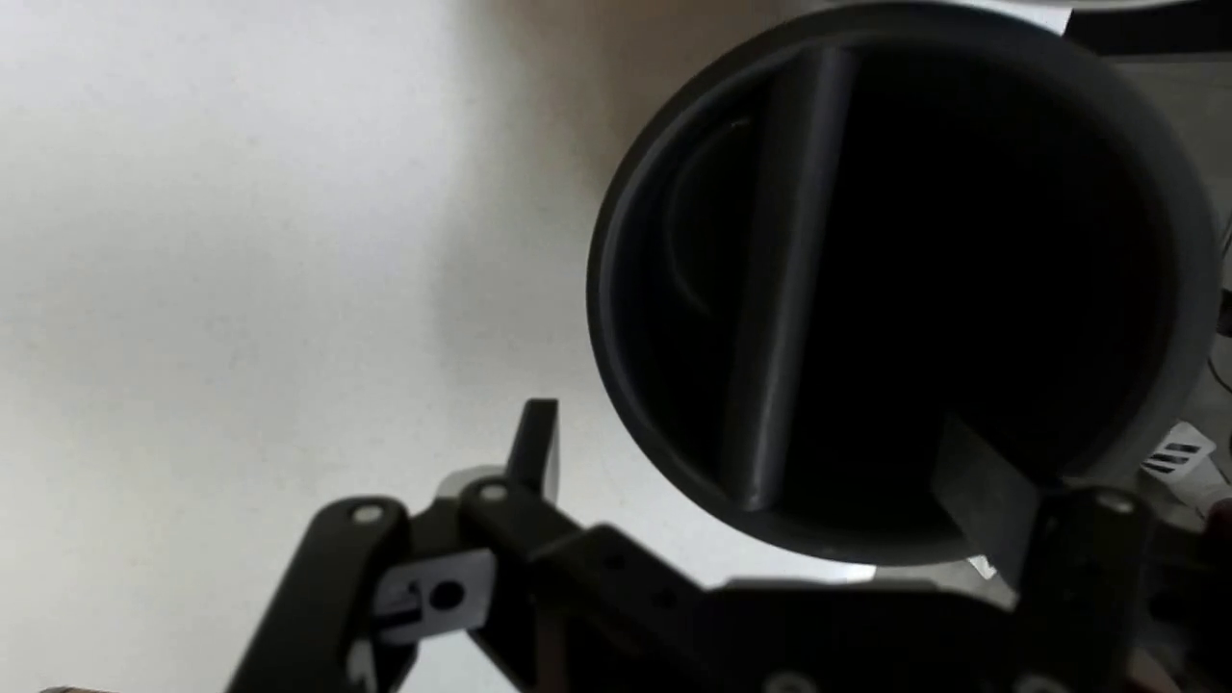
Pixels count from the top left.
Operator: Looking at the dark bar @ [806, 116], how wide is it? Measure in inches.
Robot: 0.8 inches.
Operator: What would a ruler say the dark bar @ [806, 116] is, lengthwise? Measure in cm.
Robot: 14.9 centimeters.
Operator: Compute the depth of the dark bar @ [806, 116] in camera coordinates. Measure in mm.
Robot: 204 millimeters.
